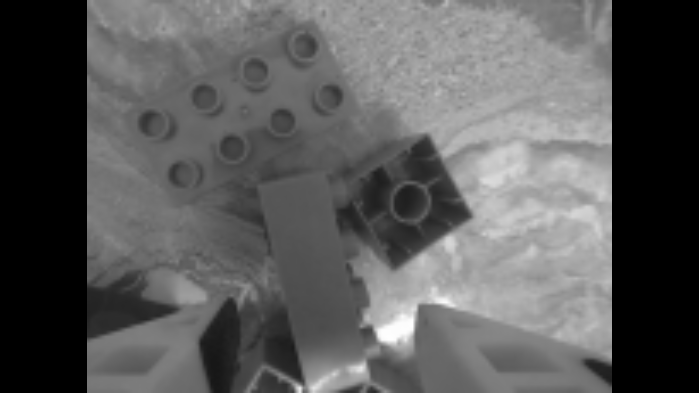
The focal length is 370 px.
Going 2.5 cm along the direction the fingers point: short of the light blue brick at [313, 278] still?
no
